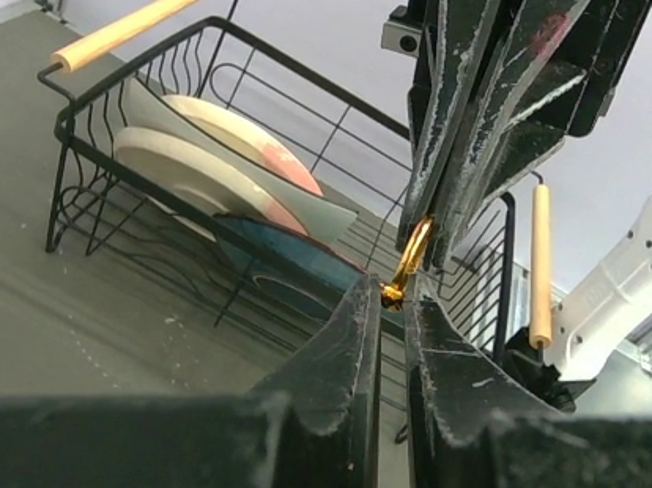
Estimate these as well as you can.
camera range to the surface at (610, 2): 158 millimeters
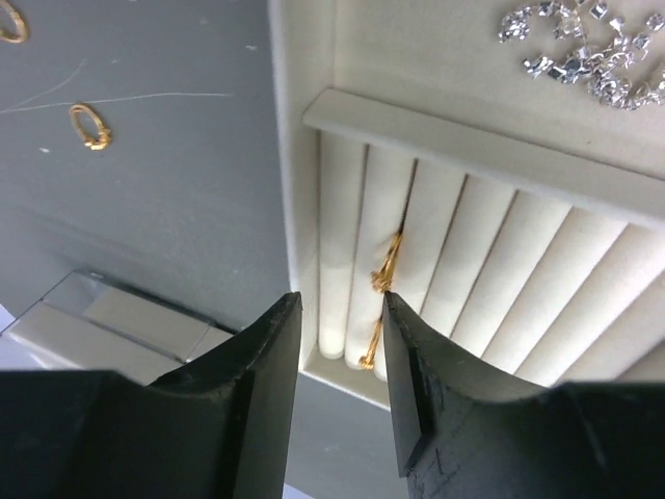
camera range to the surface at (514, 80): 102 millimeters
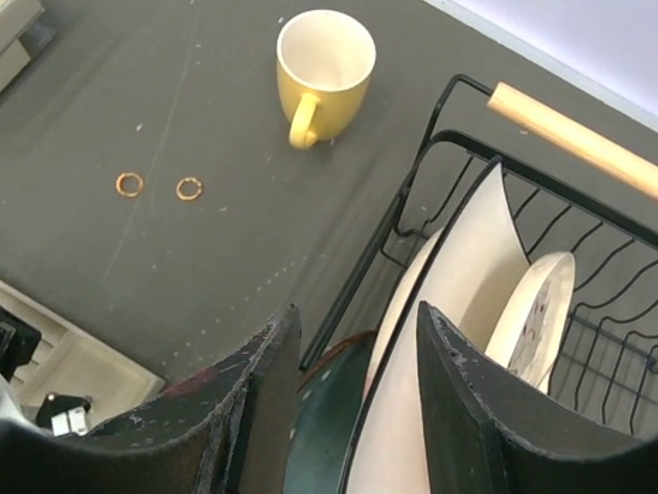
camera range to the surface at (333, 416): 460 millimeters
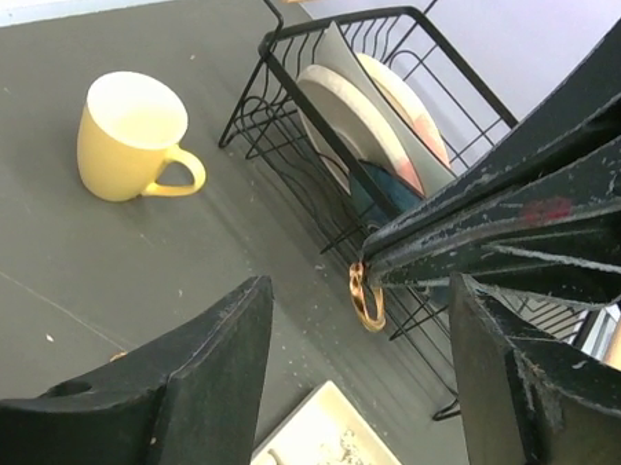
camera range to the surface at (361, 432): 505 millimeters
